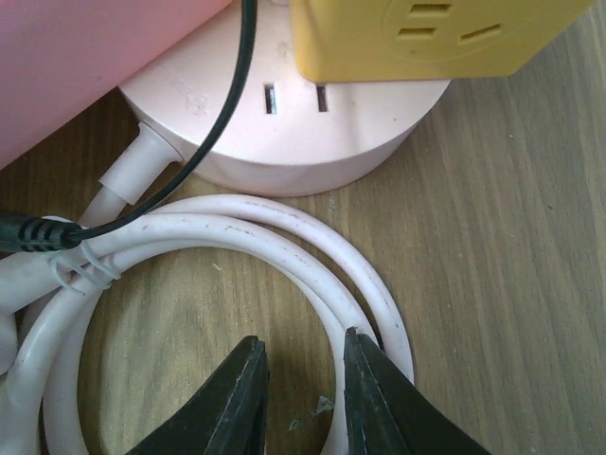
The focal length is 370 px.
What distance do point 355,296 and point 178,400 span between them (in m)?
0.06

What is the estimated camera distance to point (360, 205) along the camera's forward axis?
0.384ft

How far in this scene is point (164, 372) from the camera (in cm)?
10.0

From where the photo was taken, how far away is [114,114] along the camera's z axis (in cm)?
11.1

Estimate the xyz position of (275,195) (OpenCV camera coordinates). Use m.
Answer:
(-0.009, -0.010, 0.110)

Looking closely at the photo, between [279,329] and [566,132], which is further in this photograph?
[566,132]

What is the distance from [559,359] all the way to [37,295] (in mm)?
147

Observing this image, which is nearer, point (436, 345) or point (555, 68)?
point (436, 345)

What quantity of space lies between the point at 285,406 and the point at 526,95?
0.443 ft

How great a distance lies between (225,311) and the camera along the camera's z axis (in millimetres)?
106

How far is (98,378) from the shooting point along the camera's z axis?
98 millimetres

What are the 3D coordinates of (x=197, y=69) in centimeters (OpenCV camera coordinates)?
(-2.5, -3.7, 8.6)

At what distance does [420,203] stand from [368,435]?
0.236ft

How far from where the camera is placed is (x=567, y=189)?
12.9 centimetres

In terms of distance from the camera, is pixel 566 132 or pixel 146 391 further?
pixel 566 132

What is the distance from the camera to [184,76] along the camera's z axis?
0.09 m

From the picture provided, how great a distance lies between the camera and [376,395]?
64mm

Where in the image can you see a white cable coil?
(284,237)
